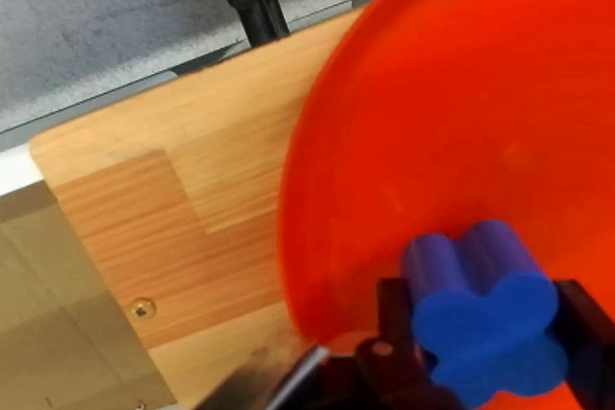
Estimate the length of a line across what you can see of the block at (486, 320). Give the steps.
Real span ~ 4.8 cm
Edge pixels: (467, 230), (502, 392)
Span in the image = sqrt((502 - 467)**2 + (392 - 230)**2) = 166 px
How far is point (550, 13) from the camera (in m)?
0.165
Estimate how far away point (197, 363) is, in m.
0.212
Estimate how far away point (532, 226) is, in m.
0.195
